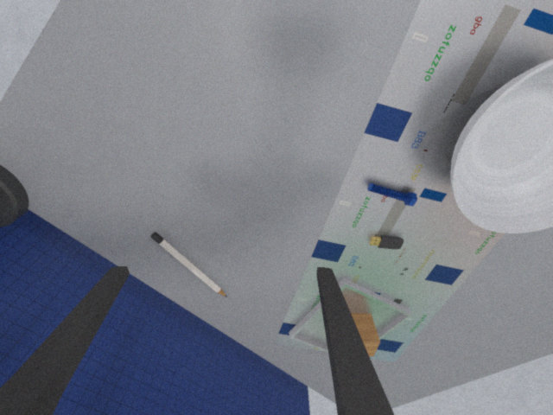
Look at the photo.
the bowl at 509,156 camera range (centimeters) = 31.6
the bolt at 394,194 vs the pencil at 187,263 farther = pencil
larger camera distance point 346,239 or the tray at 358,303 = tray at 358,303
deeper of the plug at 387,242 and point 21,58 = point 21,58
